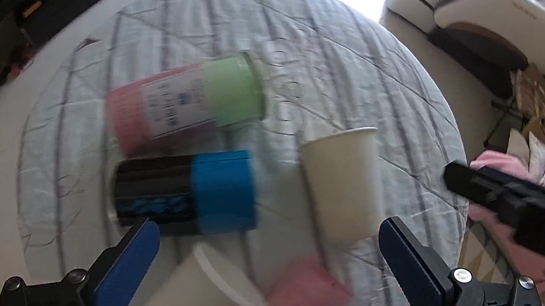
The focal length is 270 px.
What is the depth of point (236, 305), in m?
0.14
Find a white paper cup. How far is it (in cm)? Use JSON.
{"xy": [207, 297], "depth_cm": 14.5}
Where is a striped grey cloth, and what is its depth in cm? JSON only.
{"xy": [336, 70], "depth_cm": 29.7}
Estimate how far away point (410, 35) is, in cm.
136.5
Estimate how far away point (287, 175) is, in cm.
24.8
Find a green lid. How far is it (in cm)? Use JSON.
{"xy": [233, 85], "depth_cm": 20.6}
